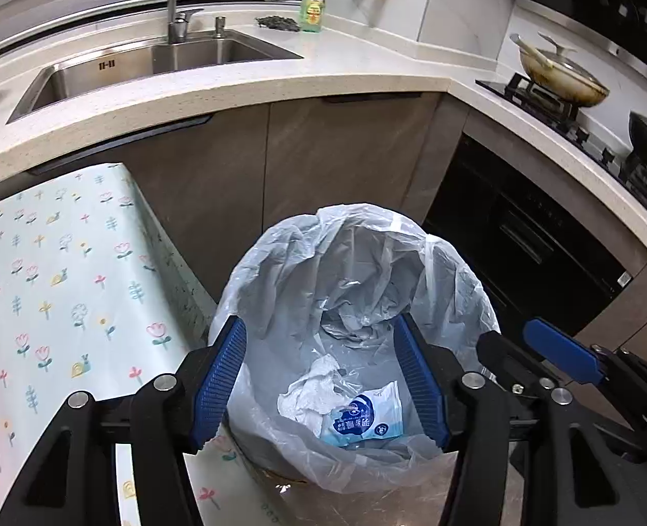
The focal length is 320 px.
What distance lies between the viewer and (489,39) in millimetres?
851

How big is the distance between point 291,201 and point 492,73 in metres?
1.01

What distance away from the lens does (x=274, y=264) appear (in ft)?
0.95

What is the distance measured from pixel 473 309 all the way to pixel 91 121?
1.654 feet

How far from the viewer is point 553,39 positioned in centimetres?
72.9

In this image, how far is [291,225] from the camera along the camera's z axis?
29.1 centimetres

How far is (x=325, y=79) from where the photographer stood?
0.48 metres

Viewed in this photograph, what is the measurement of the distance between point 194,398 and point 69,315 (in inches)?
8.48

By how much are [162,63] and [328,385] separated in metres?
0.86

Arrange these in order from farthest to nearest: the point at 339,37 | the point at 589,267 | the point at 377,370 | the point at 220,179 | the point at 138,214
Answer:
1. the point at 339,37
2. the point at 589,267
3. the point at 220,179
4. the point at 377,370
5. the point at 138,214

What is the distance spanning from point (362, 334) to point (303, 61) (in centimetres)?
50.7

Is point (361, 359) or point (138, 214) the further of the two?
point (361, 359)

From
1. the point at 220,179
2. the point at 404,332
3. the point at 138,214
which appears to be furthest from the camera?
the point at 220,179

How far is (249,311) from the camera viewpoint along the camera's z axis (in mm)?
288

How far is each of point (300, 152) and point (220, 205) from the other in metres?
0.19

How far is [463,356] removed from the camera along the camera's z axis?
29.8 centimetres

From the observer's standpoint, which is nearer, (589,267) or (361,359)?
(361,359)

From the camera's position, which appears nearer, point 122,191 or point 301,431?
point 301,431

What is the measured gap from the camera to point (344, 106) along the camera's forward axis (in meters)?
0.57

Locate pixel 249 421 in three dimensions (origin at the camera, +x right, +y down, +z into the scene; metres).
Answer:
(-0.048, 0.107, 0.190)

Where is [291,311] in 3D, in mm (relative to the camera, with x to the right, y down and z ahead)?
(-38, 57, 375)

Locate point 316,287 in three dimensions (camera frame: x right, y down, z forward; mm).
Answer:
(-8, 29, 373)

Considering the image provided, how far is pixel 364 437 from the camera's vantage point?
14.51 inches
